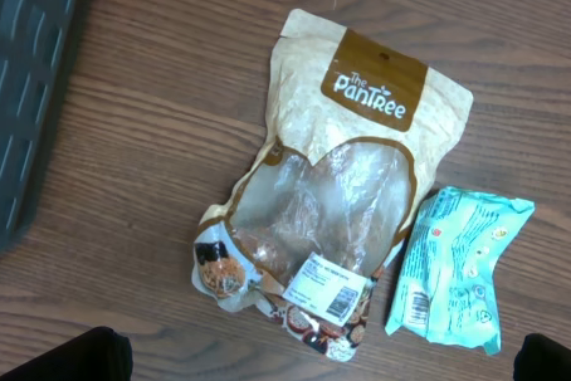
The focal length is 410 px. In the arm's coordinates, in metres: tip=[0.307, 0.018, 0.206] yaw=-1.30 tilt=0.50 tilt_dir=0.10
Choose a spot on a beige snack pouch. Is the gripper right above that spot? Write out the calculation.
Beige snack pouch: at (297, 245)
Where the gripper would land: (292, 266)
Gap right in the image ~ 0.003 m
Gap up in the image ~ 0.014 m
Image right, in the arm's axes = (cos(yaw), sin(yaw)) = (cos(-1.30), sin(-1.30)) = (0.267, -0.964)
Image up, in the arm's axes = (-sin(yaw), cos(yaw)) = (0.964, 0.267)
Move = gap right * image right + gap up * image up = 0.003 * (0.267, -0.964) + 0.014 * (0.964, 0.267) = (0.014, 0.001) m
Goal = tip + move = (0.307, 0.018) + (0.014, 0.001) = (0.321, 0.019) m
Length of the move = sqrt(0.014**2 + 0.001**2) = 0.014 m
Lined up (within 0.02 m)? 0.014 < 0.02, so yes
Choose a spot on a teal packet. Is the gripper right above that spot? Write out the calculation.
Teal packet: at (471, 223)
Where the gripper would land: (292, 266)
Gap right in the image ~ 0.123 m
Gap up in the image ~ 0.031 m
Image right, in the arm's axes = (cos(yaw), sin(yaw)) = (cos(-1.30), sin(-1.30)) = (0.267, -0.964)
Image up, in the arm's axes = (-sin(yaw), cos(yaw)) = (0.964, 0.267)
Move = gap right * image right + gap up * image up = 0.123 * (0.267, -0.964) + 0.031 * (0.964, 0.267) = (0.063, -0.110) m
Goal = tip + move = (0.307, 0.018) + (0.063, -0.110) = (0.370, -0.092) m
Length of the move = sqrt(0.063**2 + (-0.110)**2) = 0.127 m
Lined up (within 0.02 m)? 0.127 >= 0.02, so no
